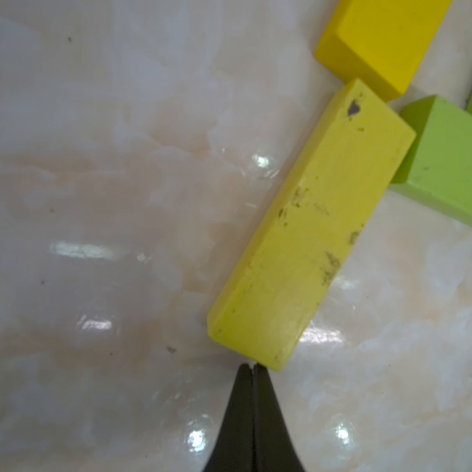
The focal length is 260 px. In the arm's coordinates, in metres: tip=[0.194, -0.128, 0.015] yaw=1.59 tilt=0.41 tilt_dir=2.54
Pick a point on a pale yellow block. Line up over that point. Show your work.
Pale yellow block: pixel (313, 228)
Going straight down, the gripper lands at: (249, 367)
Error right in the image ≈ 0.017 m
Error up in the image ≈ 0.052 m
Image right, in the arm's axes = (cos(yaw), sin(yaw)) = (cos(1.59), sin(1.59)) = (-0.019, 1.000)
Image up, in the arm's axes = (-sin(yaw), cos(yaw)) = (-1.000, -0.019)
Move = error right × image right + error up × image up = 0.017 × (-0.019, 1.000) + 0.052 × (-1.000, -0.019) = (-0.052, 0.016) m
New position = tip + move = (0.194, -0.128) + (-0.052, 0.016) = (0.142, -0.112) m
Length of the move = √((-0.052)² + 0.016²) = 0.054 m
Lined up before moving (within 0.02 m)? 0.054 ≥ 0.02, so no
